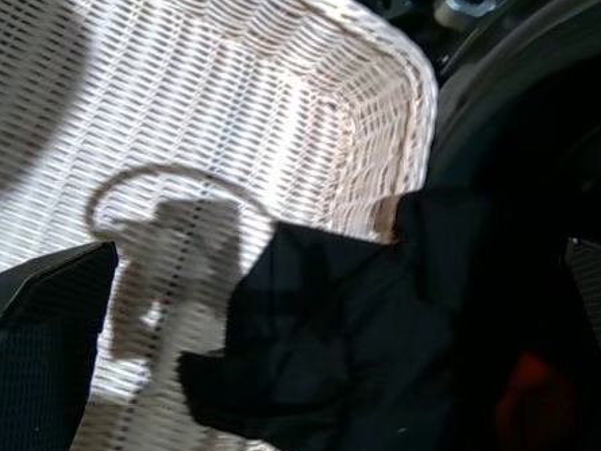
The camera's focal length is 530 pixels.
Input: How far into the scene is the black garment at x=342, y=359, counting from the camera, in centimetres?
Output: Its depth is about 28.2cm.
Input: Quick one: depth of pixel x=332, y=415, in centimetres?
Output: Approximately 28.0cm.
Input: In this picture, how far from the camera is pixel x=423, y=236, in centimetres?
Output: Roughly 28.5cm.
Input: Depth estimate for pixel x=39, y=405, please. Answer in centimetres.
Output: It's 8.0cm away.
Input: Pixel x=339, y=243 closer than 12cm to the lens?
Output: No.
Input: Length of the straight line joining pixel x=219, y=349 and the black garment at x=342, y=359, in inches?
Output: About 3.0in.
